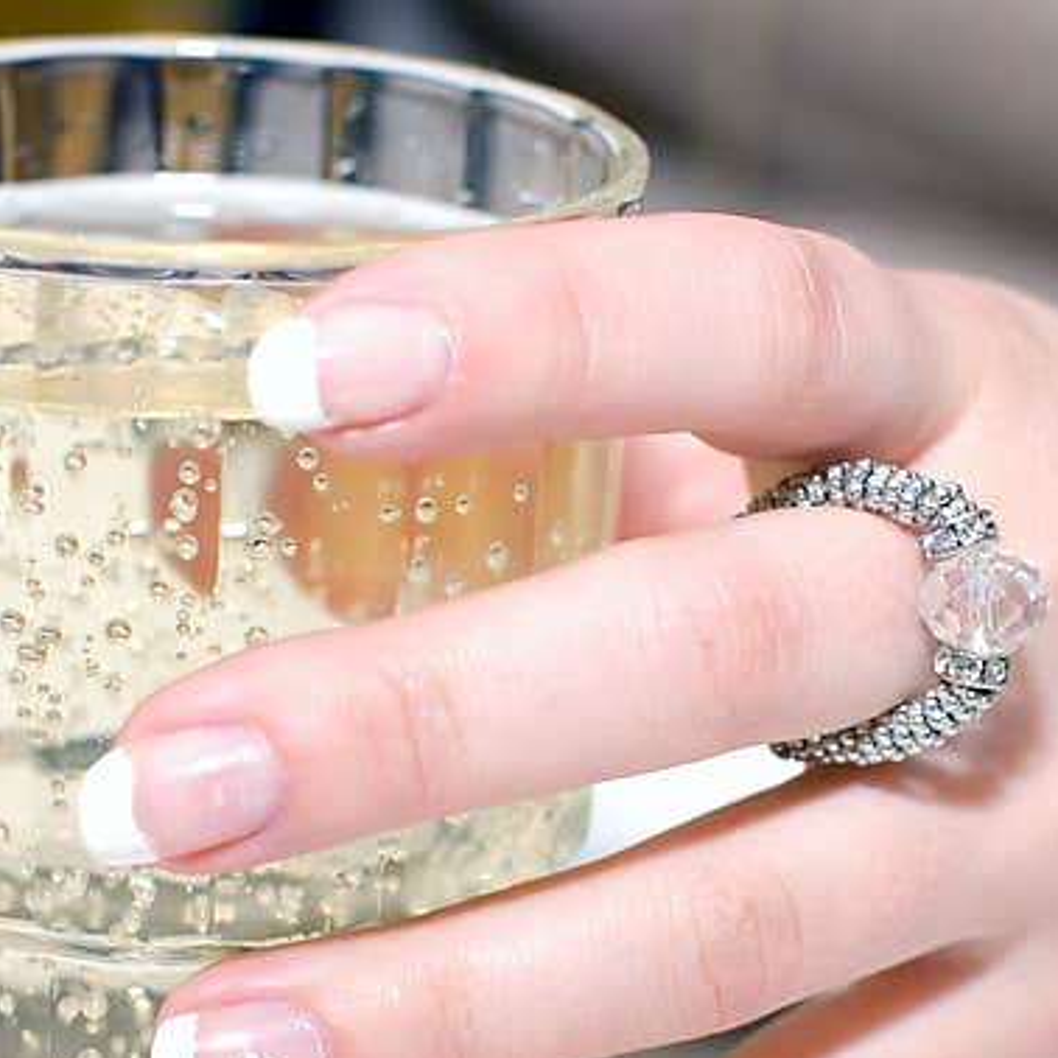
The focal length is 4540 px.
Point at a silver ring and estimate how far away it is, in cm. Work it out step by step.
Pixel: (947, 603)
Edges: (913, 468), (941, 745)
Size in the image = sqrt((941 - 913)^2 + (745 - 468)^2) = 278 px
Physical size ≈ 2.3 cm
Depth = focal length * physical size / size in the image = 4540 * 2.3 / 278 = 37.6 cm
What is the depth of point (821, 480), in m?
0.374
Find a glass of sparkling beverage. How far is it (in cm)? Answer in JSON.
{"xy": [12, 656], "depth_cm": 35.1}
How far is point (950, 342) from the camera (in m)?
0.388
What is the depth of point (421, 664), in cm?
35.1
